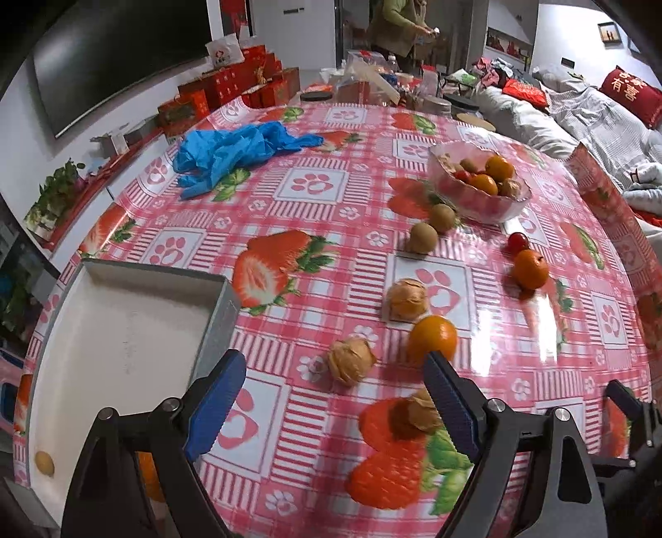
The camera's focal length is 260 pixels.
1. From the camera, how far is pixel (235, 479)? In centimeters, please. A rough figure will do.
12 cm.
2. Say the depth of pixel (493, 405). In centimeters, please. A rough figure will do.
7 cm.
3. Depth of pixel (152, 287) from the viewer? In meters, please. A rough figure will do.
0.19 m.
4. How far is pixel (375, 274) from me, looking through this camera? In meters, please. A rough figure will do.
0.20 m.
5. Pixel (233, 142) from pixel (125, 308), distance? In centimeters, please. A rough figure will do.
26 cm.
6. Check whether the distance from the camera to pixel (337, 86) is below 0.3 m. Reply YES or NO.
NO.
